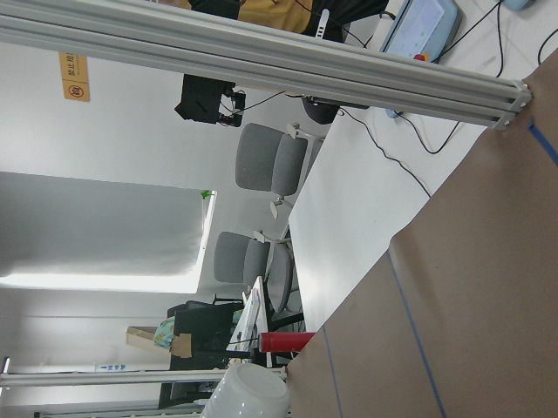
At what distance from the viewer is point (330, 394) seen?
1.093m

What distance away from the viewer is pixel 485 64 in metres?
0.776

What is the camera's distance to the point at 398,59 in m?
0.492

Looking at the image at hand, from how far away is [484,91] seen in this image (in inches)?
20.77

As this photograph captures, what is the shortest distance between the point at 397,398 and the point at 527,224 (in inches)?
17.71

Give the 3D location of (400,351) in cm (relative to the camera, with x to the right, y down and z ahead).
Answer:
(23.8, 28.4, 79.6)

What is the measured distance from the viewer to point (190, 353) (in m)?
2.179

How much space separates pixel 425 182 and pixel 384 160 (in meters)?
0.198

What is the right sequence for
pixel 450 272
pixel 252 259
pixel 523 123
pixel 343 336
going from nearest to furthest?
pixel 523 123
pixel 450 272
pixel 343 336
pixel 252 259

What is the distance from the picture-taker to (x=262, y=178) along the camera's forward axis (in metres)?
2.631

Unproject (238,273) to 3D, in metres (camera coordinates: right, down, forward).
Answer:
(-0.333, 0.523, 3.225)

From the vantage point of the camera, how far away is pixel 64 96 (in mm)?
2610

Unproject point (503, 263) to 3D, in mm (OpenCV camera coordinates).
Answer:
(319, 80, 575)

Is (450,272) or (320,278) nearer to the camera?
(450,272)

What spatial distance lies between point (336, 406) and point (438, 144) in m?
0.710

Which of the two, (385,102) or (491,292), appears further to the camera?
(491,292)

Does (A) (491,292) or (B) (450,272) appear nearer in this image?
(A) (491,292)

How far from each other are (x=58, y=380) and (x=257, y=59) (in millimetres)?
1227

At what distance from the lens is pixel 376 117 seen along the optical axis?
1.168 m

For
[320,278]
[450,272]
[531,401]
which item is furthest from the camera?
[320,278]

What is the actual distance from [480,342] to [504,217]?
0.630 ft

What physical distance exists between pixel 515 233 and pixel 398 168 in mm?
497

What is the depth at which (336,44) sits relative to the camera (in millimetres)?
470
